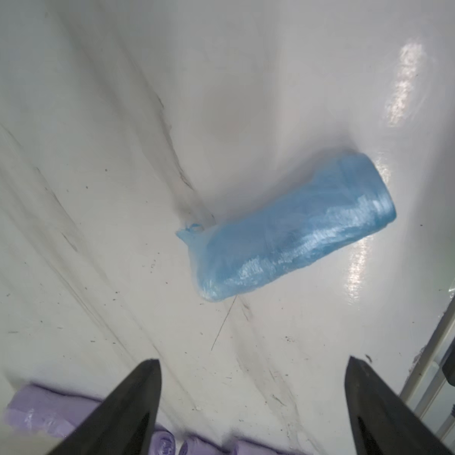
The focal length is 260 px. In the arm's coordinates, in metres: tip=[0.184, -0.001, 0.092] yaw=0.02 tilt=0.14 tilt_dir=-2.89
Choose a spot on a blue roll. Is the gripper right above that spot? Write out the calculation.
Blue roll: pixel (246, 251)
Where the gripper would land: (269, 284)
Error right in the picture: about -0.012 m
Error up in the picture: about 0.018 m
Picture right, in the arm's axes = (cos(yaw), sin(yaw)) = (cos(0.02), sin(0.02)) = (1.000, 0.020)
Picture up, in the arm's axes = (-sin(yaw), cos(yaw)) = (-0.020, 1.000)
Move = error right * picture right + error up * picture up = -0.012 * (1.000, 0.020) + 0.018 * (-0.020, 1.000) = (-0.012, 0.018) m
Target = tip + move = (0.184, -0.001) + (-0.012, 0.018) = (0.172, 0.017) m
Length of the move = sqrt((-0.012)^2 + 0.018^2) = 0.022 m
Lined up (within 0.02 m)? 0.022 >= 0.02, so no
